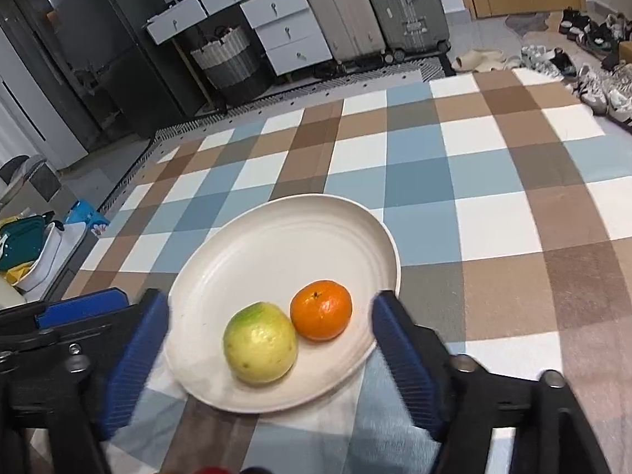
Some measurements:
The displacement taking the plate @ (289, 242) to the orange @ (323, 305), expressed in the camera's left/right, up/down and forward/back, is 1.7 cm to the right, 3.1 cm down and 9.6 cm back.
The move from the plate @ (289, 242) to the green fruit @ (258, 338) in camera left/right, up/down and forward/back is 2.4 cm to the left, 4.6 cm down and 11.3 cm back.
